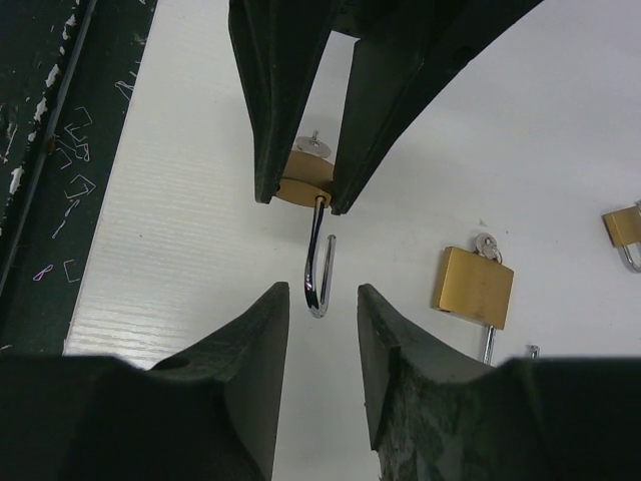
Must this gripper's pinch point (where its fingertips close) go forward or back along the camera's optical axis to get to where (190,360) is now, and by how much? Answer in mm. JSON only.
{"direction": "back", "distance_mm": 72}

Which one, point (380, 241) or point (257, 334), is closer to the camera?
point (257, 334)

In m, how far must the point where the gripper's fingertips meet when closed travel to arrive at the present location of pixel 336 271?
0.114

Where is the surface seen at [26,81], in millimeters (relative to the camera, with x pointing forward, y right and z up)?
(232, -178, 98)

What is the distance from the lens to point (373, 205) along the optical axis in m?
0.282

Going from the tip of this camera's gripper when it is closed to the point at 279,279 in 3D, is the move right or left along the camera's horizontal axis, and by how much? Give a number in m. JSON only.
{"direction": "left", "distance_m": 0.027}

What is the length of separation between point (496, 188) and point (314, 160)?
20.1cm

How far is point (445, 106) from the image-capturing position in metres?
0.324

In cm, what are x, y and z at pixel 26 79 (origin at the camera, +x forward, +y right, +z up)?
(23.2, -17.8, 9.9)

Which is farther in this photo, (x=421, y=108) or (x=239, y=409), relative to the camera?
(x=421, y=108)

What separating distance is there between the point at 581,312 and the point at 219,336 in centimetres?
32.6

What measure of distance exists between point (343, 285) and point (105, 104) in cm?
19.9

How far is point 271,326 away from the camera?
0.343ft

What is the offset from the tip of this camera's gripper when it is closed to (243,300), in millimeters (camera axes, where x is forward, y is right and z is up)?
(92, -49, -15)

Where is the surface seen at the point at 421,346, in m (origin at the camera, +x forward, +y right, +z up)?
(0.087, 0.022, -0.022)

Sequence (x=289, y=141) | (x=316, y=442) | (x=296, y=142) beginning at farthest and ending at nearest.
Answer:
(x=316, y=442), (x=296, y=142), (x=289, y=141)

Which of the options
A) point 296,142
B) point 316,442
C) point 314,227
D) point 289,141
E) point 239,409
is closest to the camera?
point 239,409

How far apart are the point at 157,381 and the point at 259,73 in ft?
0.434

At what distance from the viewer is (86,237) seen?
0.238 meters

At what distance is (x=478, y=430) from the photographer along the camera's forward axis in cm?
4.2

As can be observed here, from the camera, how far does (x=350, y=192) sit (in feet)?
0.532

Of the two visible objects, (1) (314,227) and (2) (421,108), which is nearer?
(2) (421,108)

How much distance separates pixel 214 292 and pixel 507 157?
262 millimetres

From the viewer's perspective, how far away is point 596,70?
396 mm

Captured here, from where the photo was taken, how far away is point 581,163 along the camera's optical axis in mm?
358

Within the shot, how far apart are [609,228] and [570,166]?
0.212ft

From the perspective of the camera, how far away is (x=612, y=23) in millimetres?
423
